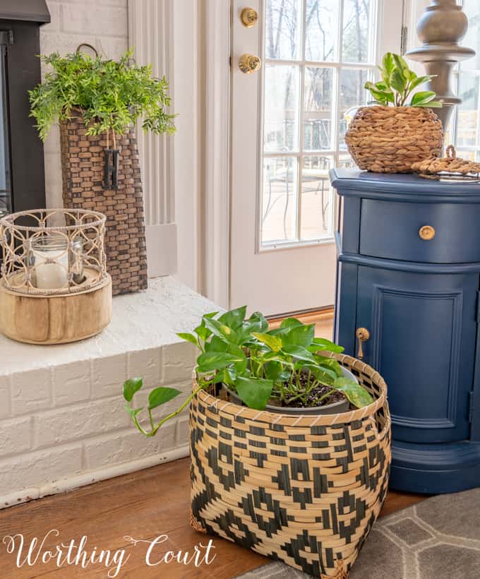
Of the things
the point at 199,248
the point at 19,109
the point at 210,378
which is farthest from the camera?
the point at 199,248

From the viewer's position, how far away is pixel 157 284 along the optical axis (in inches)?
79.7

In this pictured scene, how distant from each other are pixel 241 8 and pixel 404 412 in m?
1.57

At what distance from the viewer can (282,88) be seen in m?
2.56

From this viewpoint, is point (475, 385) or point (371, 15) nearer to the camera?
point (475, 385)

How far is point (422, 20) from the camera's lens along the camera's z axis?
5.92 ft

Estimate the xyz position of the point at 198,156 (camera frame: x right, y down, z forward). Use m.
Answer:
(-0.15, -0.48, 2.42)

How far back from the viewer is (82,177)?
1739 millimetres

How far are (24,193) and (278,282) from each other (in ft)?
3.82

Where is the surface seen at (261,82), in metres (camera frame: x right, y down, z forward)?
(0.08, -0.76, 2.47)

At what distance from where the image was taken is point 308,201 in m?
2.72

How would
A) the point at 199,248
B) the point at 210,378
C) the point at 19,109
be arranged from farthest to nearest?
the point at 199,248
the point at 19,109
the point at 210,378

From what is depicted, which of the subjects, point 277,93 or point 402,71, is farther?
point 277,93

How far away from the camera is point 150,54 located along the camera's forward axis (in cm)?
196

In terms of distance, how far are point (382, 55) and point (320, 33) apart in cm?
32

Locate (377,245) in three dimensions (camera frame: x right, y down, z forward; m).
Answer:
(0.31, -0.10, 1.49)

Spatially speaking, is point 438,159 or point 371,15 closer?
point 438,159

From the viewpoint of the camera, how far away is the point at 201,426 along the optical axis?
1258 mm

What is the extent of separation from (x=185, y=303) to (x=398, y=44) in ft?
5.38

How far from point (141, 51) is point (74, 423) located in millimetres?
1097

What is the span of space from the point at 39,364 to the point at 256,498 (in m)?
0.55

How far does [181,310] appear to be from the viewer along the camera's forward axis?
179cm

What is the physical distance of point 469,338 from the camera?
1.49 meters
